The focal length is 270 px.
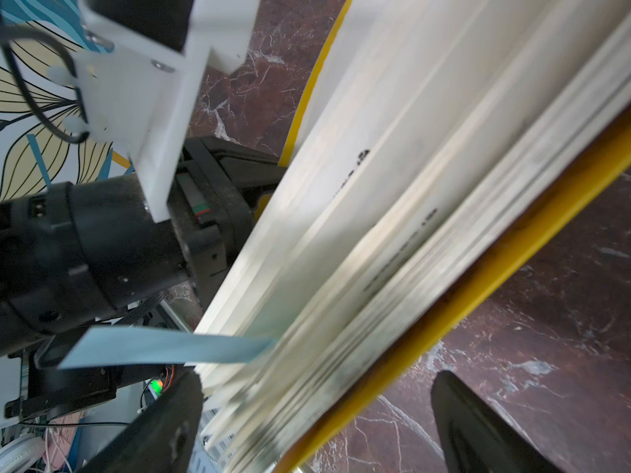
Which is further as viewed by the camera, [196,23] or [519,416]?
[519,416]

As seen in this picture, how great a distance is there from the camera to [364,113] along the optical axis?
8.4 centimetres

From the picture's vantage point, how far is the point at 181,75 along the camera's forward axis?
90 mm

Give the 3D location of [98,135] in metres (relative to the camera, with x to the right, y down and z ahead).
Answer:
(-0.081, -0.035, 0.099)

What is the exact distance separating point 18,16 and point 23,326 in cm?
53.1

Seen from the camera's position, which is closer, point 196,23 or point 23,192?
point 196,23

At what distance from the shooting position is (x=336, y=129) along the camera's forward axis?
3.51 inches

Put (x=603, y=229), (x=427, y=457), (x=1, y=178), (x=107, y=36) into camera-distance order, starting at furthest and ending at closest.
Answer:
(x=1, y=178), (x=427, y=457), (x=603, y=229), (x=107, y=36)

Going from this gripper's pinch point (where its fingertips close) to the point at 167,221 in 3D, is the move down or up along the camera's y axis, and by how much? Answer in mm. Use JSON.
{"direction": "up", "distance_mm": 55}

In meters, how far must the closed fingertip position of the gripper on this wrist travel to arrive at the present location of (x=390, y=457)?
0.162

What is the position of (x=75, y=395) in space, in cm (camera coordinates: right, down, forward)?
(-23.6, 14.6, 26.4)

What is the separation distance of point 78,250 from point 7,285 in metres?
0.022

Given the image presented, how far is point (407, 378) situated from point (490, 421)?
0.470 ft

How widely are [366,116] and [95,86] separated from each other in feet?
0.302

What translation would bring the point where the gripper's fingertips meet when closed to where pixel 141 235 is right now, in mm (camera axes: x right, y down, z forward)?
(-75, -50, 18)

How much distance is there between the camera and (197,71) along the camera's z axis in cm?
9.1

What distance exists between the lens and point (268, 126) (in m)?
0.307

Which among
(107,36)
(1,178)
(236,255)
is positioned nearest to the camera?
(107,36)

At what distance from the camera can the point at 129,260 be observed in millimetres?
113

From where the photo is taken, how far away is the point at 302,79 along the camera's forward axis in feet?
0.924

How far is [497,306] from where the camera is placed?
172 millimetres

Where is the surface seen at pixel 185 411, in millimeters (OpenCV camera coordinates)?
(-41, 52, 85)

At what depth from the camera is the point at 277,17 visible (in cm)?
31.1

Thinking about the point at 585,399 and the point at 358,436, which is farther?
the point at 358,436

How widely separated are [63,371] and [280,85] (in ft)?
1.167

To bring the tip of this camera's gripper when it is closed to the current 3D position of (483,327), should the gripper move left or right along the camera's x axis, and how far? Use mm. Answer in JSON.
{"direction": "right", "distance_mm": 109}

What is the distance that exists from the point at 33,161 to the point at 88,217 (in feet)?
1.683
